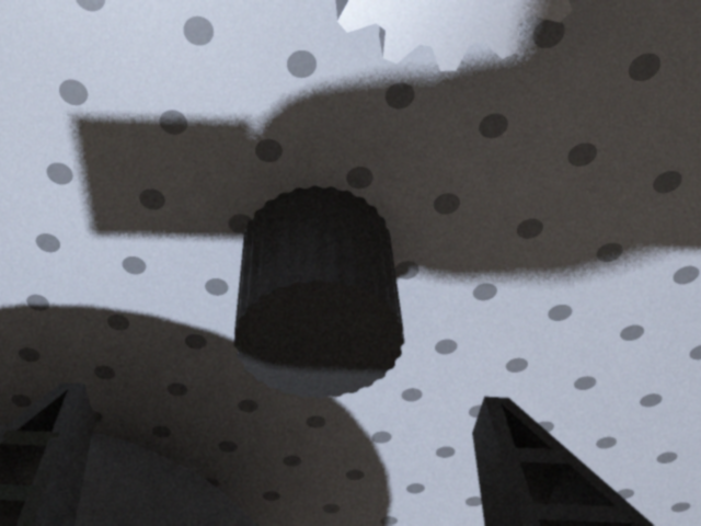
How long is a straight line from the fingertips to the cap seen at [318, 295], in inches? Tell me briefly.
Around 1.1 inches to the cap seen at [318, 295].

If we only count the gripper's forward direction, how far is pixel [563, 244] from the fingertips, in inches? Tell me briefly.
Something like 2.3 inches.

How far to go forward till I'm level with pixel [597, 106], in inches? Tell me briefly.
Around 2.3 inches to go.

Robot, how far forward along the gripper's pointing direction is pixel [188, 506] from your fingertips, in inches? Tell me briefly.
0.6 inches ahead.

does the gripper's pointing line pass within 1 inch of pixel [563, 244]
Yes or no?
No

